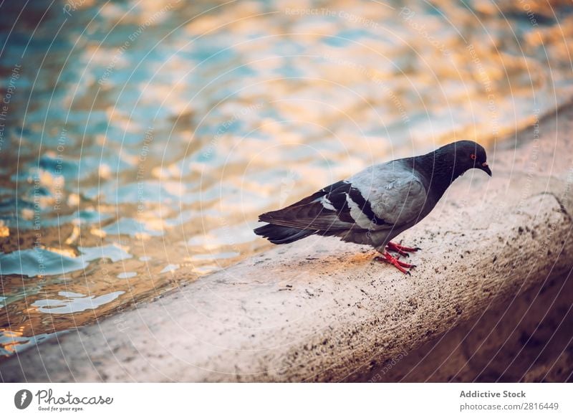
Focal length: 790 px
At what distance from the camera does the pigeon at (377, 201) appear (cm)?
roughly 98.9 cm
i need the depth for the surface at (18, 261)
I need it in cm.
roughly 118.0 cm
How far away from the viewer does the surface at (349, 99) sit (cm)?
roughly 135.5 cm
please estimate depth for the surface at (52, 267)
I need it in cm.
roughly 118.8 cm
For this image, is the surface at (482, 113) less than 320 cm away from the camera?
yes
